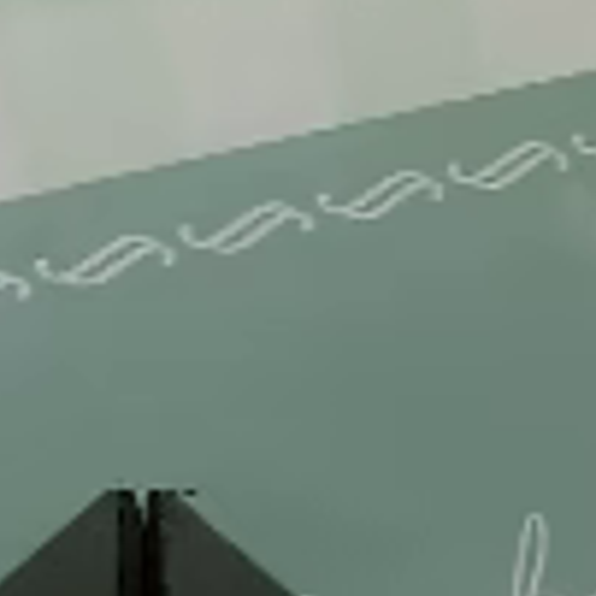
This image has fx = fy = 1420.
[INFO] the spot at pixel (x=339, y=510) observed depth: 347 mm
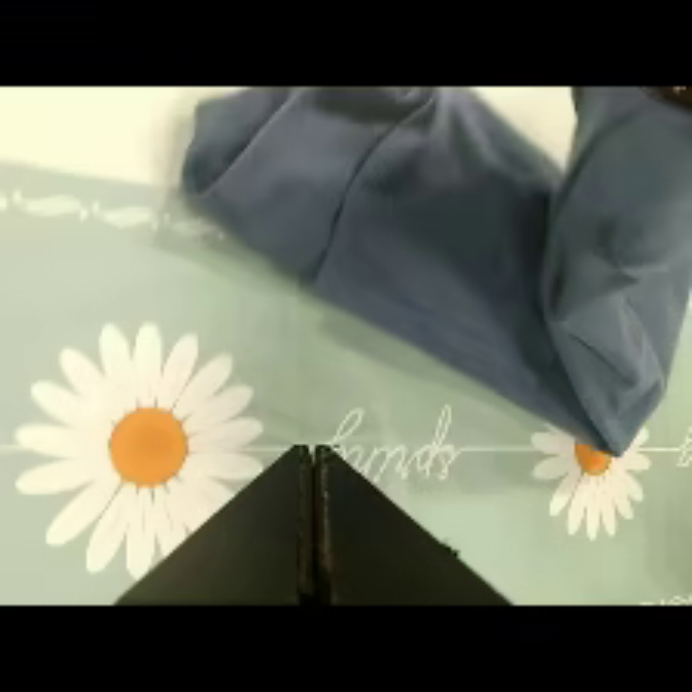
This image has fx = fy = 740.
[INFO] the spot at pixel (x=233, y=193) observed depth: 392 mm
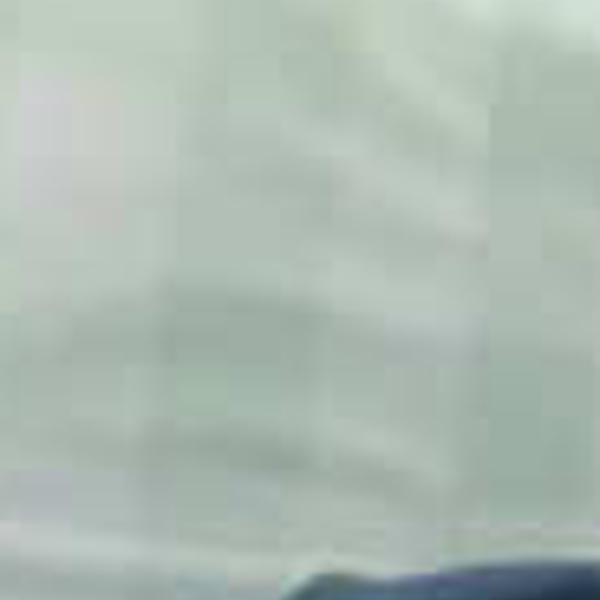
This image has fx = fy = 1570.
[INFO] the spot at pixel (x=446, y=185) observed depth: 378 mm
